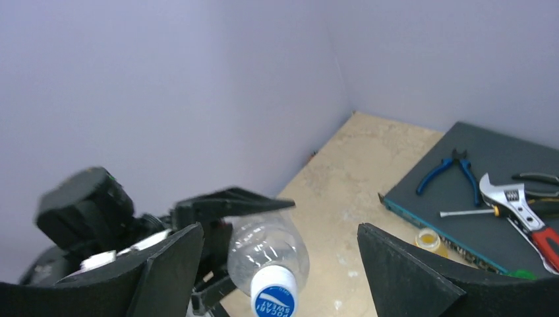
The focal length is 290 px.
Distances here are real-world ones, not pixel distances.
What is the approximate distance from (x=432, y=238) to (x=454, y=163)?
12.49 inches

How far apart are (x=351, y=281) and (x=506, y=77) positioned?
518mm

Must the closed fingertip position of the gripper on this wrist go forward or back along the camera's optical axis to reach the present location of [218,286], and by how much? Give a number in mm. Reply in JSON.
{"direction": "forward", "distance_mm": 121}

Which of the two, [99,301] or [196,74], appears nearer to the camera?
[99,301]

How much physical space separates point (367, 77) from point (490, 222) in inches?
19.41

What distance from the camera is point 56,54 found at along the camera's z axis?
0.477 meters

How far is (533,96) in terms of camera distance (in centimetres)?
55.2

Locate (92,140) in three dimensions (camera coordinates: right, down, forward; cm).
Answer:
(-37.1, -4.1, 54.8)

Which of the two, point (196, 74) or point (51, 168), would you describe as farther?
point (196, 74)

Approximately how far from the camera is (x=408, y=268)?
0.088 metres

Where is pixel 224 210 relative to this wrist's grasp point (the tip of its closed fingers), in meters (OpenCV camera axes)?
(-0.056, 0.011, 0.131)

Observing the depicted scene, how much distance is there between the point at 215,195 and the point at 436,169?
1.718 feet

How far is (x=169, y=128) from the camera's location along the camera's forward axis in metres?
0.631

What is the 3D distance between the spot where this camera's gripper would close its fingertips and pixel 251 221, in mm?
133

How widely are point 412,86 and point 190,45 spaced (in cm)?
55.3

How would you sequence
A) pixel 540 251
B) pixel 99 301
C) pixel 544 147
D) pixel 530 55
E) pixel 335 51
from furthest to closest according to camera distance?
1. pixel 335 51
2. pixel 544 147
3. pixel 530 55
4. pixel 540 251
5. pixel 99 301

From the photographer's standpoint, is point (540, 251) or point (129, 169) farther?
point (129, 169)

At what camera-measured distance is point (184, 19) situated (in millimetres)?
580

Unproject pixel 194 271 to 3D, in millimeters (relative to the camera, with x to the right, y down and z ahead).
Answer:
(-41, 50, 131)

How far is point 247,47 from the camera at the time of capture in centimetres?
68.2

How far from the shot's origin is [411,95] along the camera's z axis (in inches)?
30.16

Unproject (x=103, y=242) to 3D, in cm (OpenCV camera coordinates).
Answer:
(-17.6, 7.9, 27.6)

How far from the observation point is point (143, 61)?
1.832ft

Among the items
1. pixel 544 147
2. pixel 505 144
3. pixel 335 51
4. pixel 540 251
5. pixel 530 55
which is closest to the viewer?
pixel 540 251

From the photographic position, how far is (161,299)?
0.308ft

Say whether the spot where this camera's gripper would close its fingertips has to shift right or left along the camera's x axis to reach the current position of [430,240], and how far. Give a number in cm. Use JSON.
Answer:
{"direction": "right", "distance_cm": 20.3}

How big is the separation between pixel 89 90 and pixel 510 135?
0.875 meters
